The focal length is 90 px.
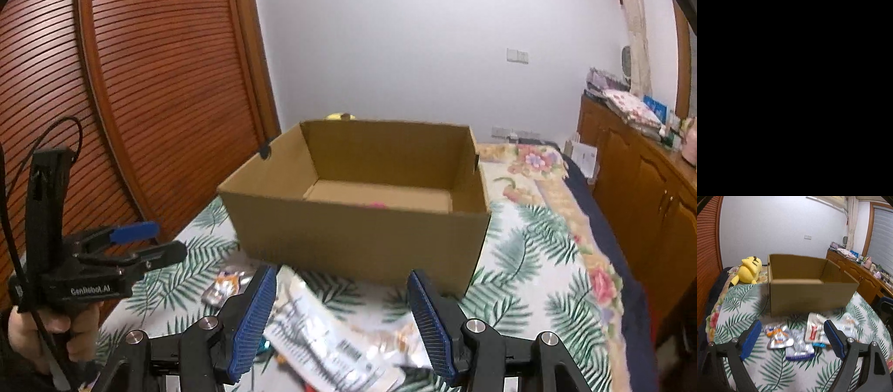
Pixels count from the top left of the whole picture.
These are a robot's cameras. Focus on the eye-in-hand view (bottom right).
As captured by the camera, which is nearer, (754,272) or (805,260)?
(805,260)

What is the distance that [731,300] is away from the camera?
288mm

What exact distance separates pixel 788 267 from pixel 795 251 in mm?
1717

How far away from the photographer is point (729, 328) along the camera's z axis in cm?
20.4

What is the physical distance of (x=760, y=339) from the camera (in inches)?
8.04

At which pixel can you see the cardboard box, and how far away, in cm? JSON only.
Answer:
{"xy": [809, 292], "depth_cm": 23.6}

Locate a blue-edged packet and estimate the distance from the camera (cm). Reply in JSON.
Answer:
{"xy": [801, 351], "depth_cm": 18.4}

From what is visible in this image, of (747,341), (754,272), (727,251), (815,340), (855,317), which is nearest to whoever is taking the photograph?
(747,341)

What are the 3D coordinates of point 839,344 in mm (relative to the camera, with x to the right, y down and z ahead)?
(41, 46, 68)

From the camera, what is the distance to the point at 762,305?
0.301m

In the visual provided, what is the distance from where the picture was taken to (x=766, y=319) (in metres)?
0.258

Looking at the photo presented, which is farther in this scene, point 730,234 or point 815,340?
point 730,234

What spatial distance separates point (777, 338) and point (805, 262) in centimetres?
35.9

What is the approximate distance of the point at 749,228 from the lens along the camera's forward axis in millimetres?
1301

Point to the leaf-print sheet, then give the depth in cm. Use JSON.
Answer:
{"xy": [778, 374], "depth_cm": 14.3}

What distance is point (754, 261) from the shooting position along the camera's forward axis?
0.900 m

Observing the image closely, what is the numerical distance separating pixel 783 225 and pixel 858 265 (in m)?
1.647

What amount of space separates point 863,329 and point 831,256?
81.80 inches

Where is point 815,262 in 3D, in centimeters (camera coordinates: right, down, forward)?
(10.4, -15.8, 44.2)

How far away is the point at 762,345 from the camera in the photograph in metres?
0.193
